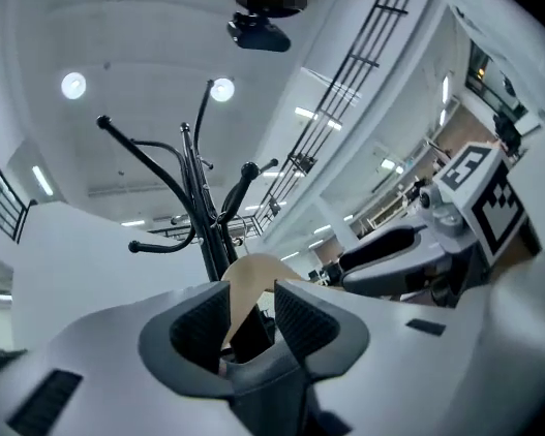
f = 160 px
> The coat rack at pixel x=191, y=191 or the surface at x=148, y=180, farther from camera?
The surface at x=148, y=180
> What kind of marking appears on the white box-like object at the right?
Black-and-white square marker patterns
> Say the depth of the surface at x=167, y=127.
3.30 m
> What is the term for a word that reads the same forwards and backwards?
Such a word is called a palindrome.
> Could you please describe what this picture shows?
A gripper's dark jaws are seen close up near a curved beige object, with a black coat rack, a robotic-looking device and a marker-covered box beneath a high white ceiling with lights.
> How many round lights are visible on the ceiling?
Two round lights
